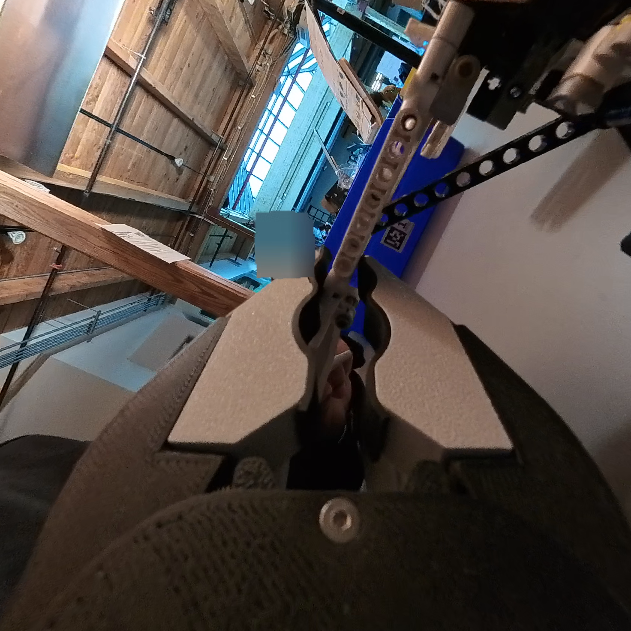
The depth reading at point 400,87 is four thousand two hundred ninety-two millimetres.
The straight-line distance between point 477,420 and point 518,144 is eighty-eight millimetres.
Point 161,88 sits three thousand seven hundred thirty-two millimetres from the camera.
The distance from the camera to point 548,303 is one hundred forty-nine millimetres.
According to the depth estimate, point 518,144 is one hundred millimetres from the camera.
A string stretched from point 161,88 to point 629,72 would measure four thousand seven hundred sixty-nine millimetres.
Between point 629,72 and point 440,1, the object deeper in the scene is point 440,1.
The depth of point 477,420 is sixty-eight millimetres.
